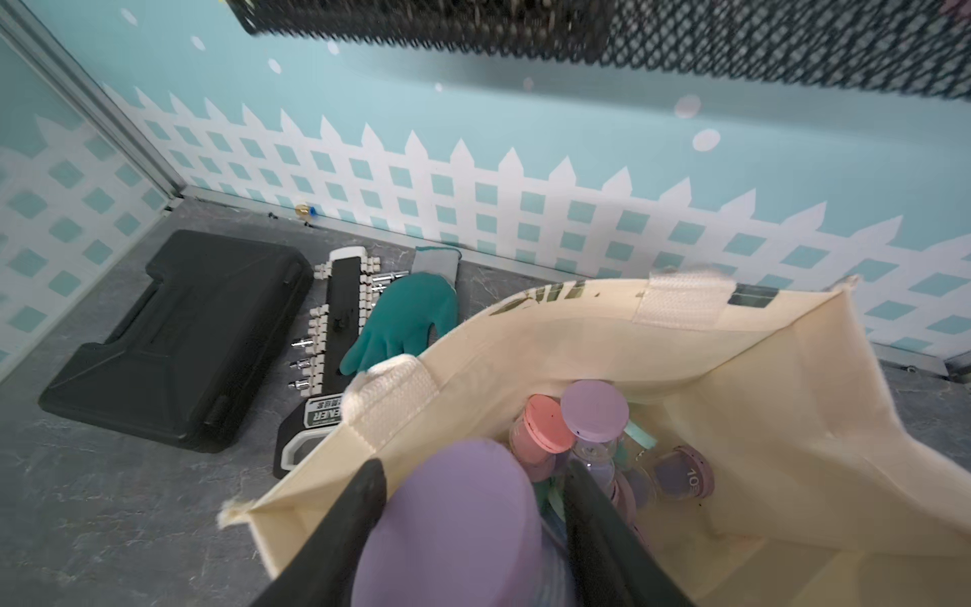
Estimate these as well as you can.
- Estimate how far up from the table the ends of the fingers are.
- 287 mm
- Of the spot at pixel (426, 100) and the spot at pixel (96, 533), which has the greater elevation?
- the spot at pixel (426, 100)
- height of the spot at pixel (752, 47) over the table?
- 336 mm
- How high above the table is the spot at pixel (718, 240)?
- 90 mm
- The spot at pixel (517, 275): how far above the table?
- 0 mm
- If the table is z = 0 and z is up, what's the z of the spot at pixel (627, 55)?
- 330 mm
